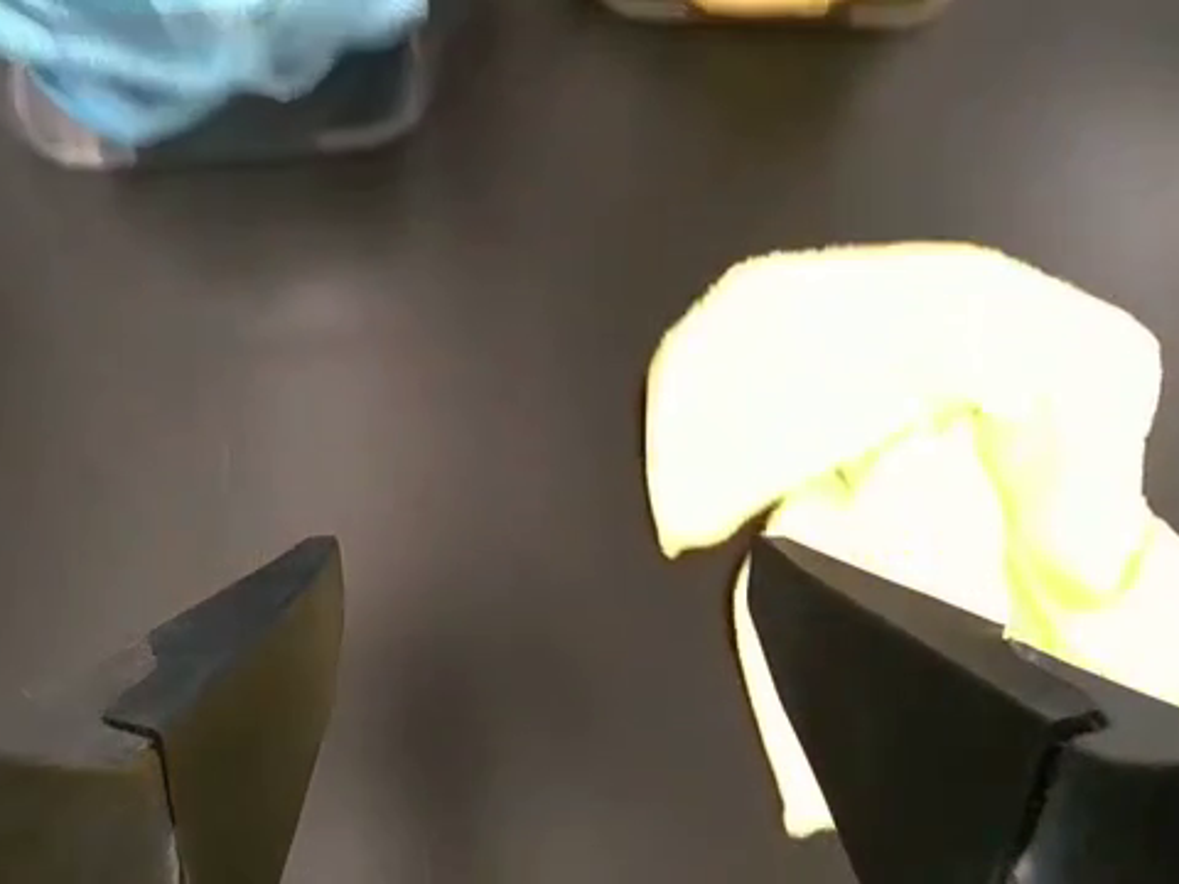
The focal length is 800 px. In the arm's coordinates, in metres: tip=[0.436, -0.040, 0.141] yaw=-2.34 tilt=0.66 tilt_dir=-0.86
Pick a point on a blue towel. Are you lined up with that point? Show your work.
Blue towel: pixel (141, 62)
Where the gripper would land if it went straight down: (480, 652)
Gap right in the image ~ -0.097 m
Gap up in the image ~ 0.149 m
Image right, in the arm's axes = (cos(yaw), sin(yaw)) = (cos(-2.34), sin(-2.34)) = (-0.696, -0.718)
Image up, in the arm's axes = (-sin(yaw), cos(yaw)) = (0.718, -0.696)
Move = gap right * image right + gap up * image up = -0.097 * (-0.696, -0.718) + 0.149 * (0.718, -0.696) = (0.174, -0.034) m
New position = tip + move = (0.436, -0.040) + (0.174, -0.034) = (0.610, -0.074) m
Distance to move = sqrt(0.174**2 + (-0.034)**2) = 0.177 m
Lined up (within 0.02 m)? 0.177 >= 0.02, so no
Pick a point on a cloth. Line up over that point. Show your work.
Cloth: pixel (905, 394)
Where the gripper would land if it went straight down: (480, 652)
Gap right in the image ~ 0.116 m
Gap up in the image ~ 0.068 m
Image right, in the arm's axes = (cos(yaw), sin(yaw)) = (cos(-2.34), sin(-2.34)) = (-0.696, -0.718)
Image up, in the arm's axes = (-sin(yaw), cos(yaw)) = (0.718, -0.696)
Move = gap right * image right + gap up * image up = 0.116 * (-0.696, -0.718) + 0.068 * (0.718, -0.696) = (-0.032, -0.131) m
New position = tip + move = (0.436, -0.040) + (-0.032, -0.131) = (0.404, -0.171) m
Distance to move = sqrt((-0.032)**2 + (-0.131)**2) = 0.135 m
Lined up before the move (within 0.02 m)? 0.135 >= 0.02, so no
